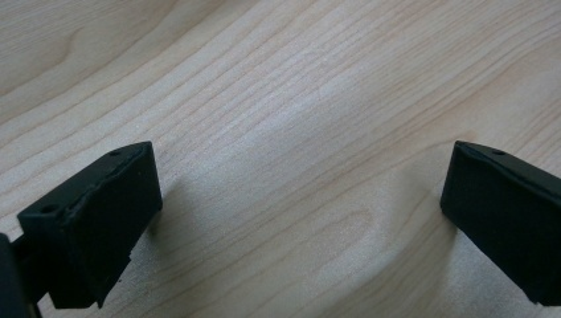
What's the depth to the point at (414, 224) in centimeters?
Somewhere near 9.5 cm.
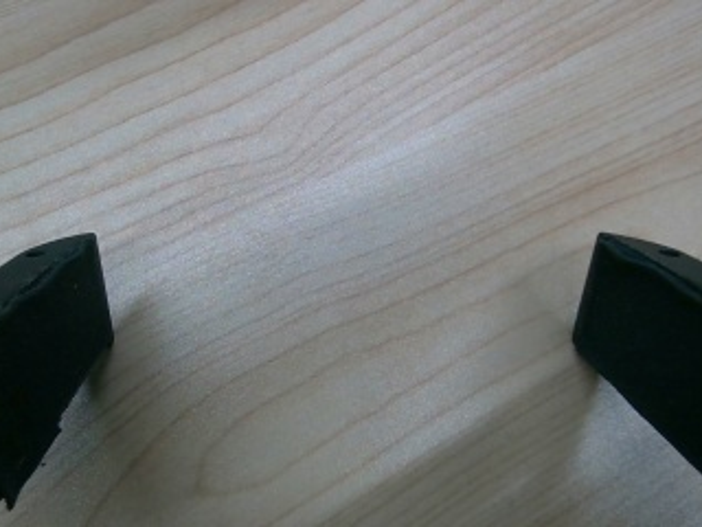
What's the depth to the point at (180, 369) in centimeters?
Somewhere near 9.1 cm.
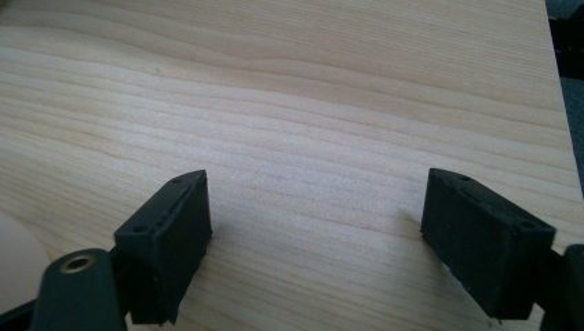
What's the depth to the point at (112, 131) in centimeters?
Somewhere near 12.5 cm.
